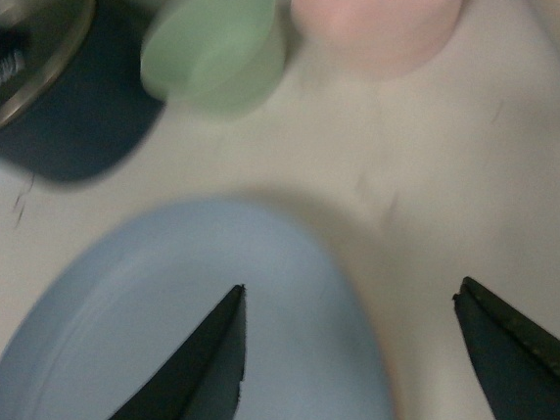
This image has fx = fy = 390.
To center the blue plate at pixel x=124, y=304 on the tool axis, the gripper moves 12.3 cm left and 11.3 cm down.
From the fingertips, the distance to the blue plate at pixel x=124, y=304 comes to 19.8 cm.
